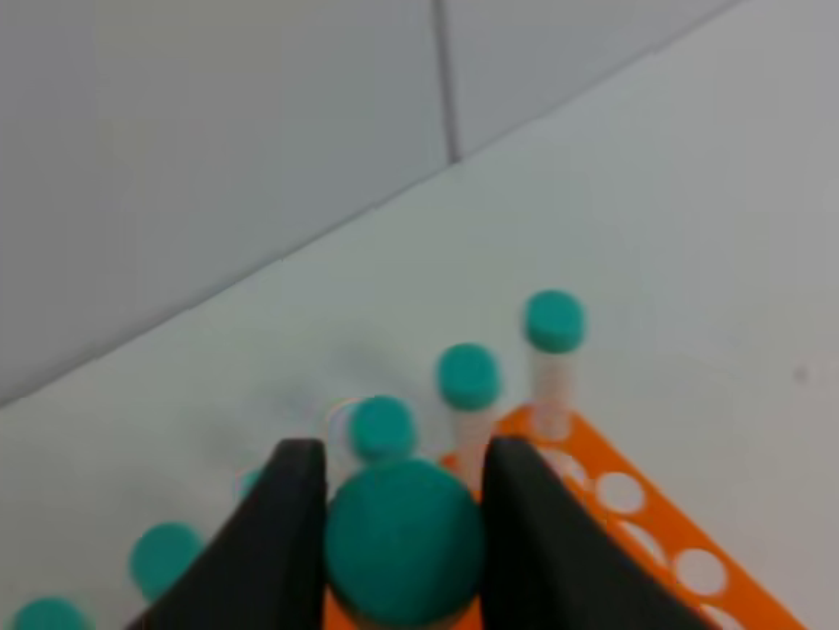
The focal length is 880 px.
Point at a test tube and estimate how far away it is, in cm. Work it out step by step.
Position in the image: (404, 545)
Edge pixels: (325, 542), (484, 542)
Size in the image = 484 - 325 = 159 px
Physical size ≈ 2.0 cm
Depth = focal length · physical size / size in the image = 880 · 2.0 / 159 = 11.1 cm
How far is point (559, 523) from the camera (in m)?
0.096
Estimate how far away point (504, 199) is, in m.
0.513
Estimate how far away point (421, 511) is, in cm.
11.1
